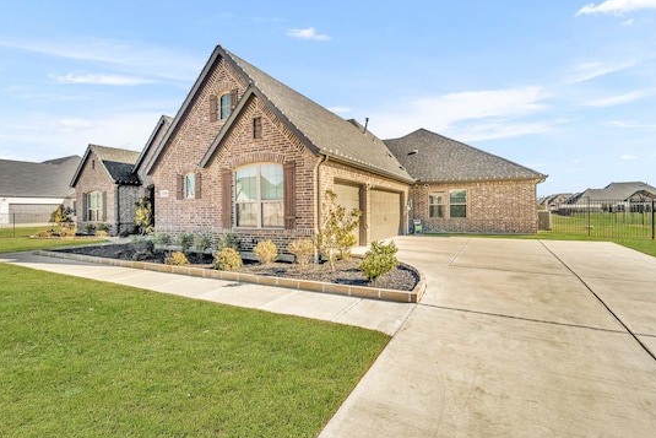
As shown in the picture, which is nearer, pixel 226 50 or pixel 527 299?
pixel 527 299

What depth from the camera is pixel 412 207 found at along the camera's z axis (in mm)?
20058

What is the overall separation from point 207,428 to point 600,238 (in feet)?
62.9

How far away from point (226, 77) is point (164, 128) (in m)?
10.7

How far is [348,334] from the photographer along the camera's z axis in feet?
13.9

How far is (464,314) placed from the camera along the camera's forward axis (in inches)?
195

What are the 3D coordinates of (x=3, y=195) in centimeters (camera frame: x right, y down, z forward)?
(-3496, -258, 3235)

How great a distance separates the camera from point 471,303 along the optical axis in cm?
551

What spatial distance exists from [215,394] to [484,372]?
283 centimetres

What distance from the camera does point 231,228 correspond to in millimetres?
10710

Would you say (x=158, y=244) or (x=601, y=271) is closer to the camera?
(x=601, y=271)

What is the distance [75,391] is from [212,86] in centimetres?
1186

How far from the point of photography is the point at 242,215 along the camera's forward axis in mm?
10732

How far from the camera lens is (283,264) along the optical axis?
29.7ft

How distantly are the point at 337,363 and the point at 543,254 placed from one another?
34.0 ft

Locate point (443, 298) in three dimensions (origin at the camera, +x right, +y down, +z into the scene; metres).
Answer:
(2.22, 1.52, 5.79)

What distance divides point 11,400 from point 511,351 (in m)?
5.36

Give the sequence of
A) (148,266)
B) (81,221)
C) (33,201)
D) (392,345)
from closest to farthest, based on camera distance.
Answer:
1. (392,345)
2. (148,266)
3. (81,221)
4. (33,201)

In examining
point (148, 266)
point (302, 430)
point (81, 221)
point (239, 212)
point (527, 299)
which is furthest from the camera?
point (81, 221)

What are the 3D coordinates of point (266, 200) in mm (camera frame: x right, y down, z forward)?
(-2083, -648, 10178)

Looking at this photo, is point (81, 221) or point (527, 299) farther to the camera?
point (81, 221)

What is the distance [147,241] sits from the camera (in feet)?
41.3

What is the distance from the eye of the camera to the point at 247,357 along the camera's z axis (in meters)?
3.65
